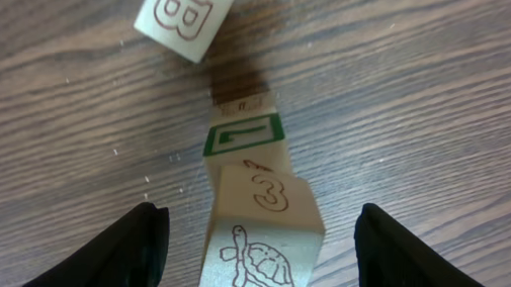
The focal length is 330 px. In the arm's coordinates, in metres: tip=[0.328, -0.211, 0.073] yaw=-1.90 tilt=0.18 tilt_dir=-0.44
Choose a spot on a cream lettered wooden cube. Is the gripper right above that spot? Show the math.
Cream lettered wooden cube: pixel (186, 4)
Spot straight below the gripper: (246, 221)
Error right in the image ≈ -0.023 m
Error up in the image ≈ 0.061 m
Image right, in the arm's axes = (cos(yaw), sin(yaw)) = (cos(-1.90), sin(-1.90)) = (-0.323, -0.946)
Image up, in the arm's axes = (-sin(yaw), cos(yaw)) = (0.946, -0.323)
Move = error right · image right + error up · image up = -0.023 · (-0.323, -0.946) + 0.061 · (0.946, -0.323) = (0.065, 0.002) m
Goal = tip + move = (0.328, -0.211) + (0.065, 0.002) = (0.393, -0.209) m
Length of the move = √(0.065² + 0.002²) = 0.065 m
Lined up (within 0.02 m)? 0.065 ≥ 0.02, so no
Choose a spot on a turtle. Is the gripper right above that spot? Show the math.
Turtle: pixel (263, 268)
Spot straight below the gripper: (246, 221)
Error right in the image ≈ 0.004 m
Error up in the image ≈ -0.007 m
Image right, in the arm's axes = (cos(yaw), sin(yaw)) = (cos(-1.90), sin(-1.90)) = (-0.323, -0.946)
Image up, in the arm's axes = (-sin(yaw), cos(yaw)) = (0.946, -0.323)
Move = error right · image right + error up · image up = 0.004 · (-0.323, -0.946) + (-0.007) · (0.946, -0.323) = (-0.008, -0.002) m
Goal = tip + move = (0.328, -0.211) + (-0.008, -0.002) = (0.320, -0.213) m
Length of the move = √((-0.008)² + (-0.002)²) = 0.008 m
Lined up (within 0.02 m)? 0.008 < 0.02, so yes
